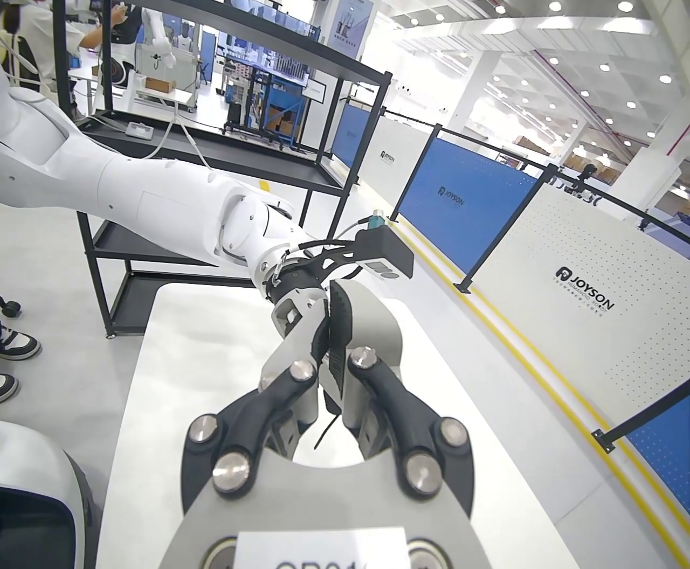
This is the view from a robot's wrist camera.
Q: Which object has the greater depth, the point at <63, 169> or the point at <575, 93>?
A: the point at <575, 93>
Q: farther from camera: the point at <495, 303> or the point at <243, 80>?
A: the point at <243, 80>
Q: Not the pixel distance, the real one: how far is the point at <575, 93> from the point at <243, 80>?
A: 541 cm
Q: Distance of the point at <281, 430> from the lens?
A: 8 cm
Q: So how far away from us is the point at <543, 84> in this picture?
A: 429 cm
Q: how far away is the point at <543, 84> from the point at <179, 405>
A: 648 cm
